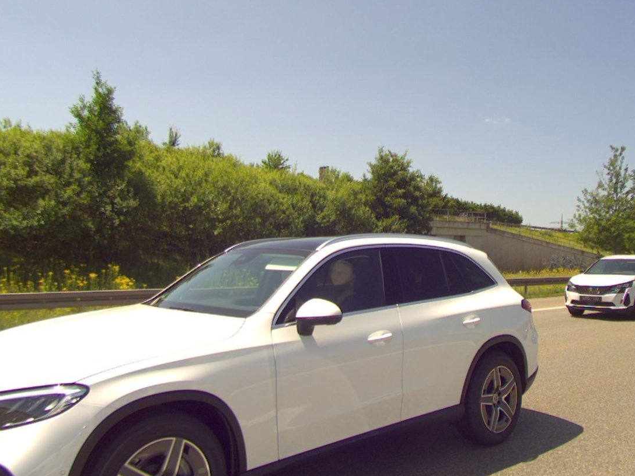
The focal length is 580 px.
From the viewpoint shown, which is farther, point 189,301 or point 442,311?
point 189,301

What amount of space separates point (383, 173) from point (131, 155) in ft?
45.9

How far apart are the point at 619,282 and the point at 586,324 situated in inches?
85.5

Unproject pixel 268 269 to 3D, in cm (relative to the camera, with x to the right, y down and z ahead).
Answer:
(-43, 27, 505)

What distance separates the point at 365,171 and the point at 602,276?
1944cm

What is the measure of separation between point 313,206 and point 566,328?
1765 centimetres

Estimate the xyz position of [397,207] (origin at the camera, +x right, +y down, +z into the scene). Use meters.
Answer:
(4.33, -1.55, 31.35)

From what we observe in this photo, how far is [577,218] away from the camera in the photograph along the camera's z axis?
155 ft

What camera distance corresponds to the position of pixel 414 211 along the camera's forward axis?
31166mm

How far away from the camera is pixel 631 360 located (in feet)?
27.1

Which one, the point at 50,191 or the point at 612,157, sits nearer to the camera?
the point at 50,191

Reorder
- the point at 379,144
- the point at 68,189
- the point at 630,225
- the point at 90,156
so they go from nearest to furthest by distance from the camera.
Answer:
the point at 68,189 → the point at 90,156 → the point at 379,144 → the point at 630,225

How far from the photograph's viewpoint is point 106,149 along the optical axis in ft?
71.3

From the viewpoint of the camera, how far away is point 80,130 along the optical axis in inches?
888

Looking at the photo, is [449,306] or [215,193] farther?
[215,193]

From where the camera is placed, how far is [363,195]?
29.5m

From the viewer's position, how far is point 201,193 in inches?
961

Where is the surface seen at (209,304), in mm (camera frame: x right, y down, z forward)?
(-731, 441, 3953)

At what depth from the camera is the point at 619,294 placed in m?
14.3

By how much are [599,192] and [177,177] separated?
116 ft

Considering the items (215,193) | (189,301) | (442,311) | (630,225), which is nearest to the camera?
(442,311)

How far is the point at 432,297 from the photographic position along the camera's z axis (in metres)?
4.21

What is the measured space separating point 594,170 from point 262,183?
32053 mm
